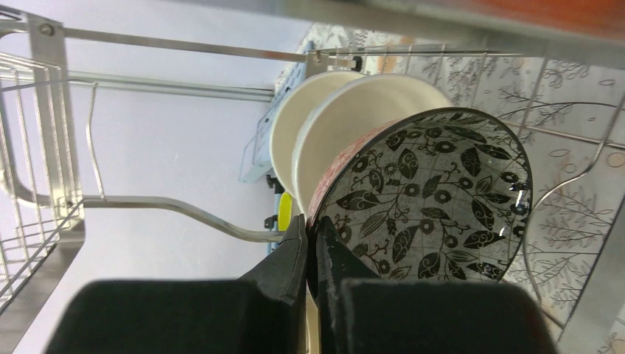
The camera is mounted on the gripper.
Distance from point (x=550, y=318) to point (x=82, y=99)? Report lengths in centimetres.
103.3 centimetres

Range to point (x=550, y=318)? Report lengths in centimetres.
19.5 centimetres

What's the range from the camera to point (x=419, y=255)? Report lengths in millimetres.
182 millimetres

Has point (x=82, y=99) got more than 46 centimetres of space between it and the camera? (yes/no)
yes

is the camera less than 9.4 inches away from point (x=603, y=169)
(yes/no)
yes

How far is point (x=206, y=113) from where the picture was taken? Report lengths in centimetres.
93.1 centimetres

